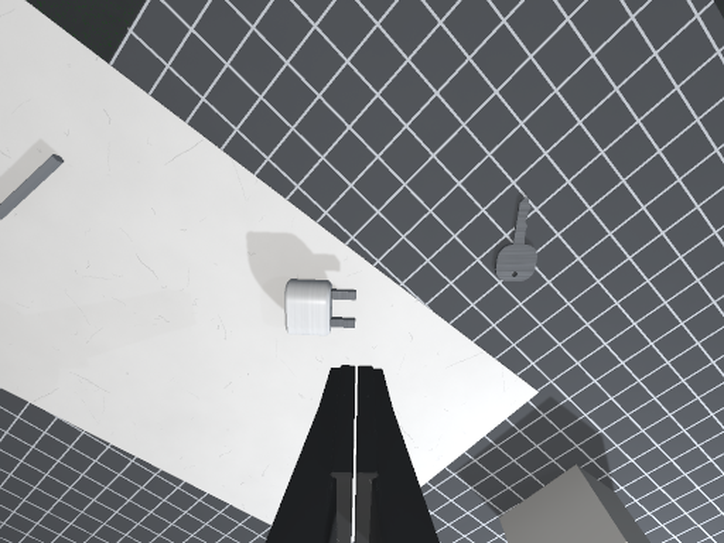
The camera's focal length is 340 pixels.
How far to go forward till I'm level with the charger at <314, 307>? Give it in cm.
Something like 10.2 centimetres.
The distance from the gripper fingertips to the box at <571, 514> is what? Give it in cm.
28.9 centimetres.
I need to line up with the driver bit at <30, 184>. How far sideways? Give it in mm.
210 millimetres left to line up with the driver bit at <30, 184>.
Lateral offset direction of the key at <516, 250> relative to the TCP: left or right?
Right, I think.
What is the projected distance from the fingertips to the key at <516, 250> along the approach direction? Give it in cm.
That'd be 12.3 centimetres.
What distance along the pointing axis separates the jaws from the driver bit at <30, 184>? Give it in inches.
Looks like 4.9 inches.
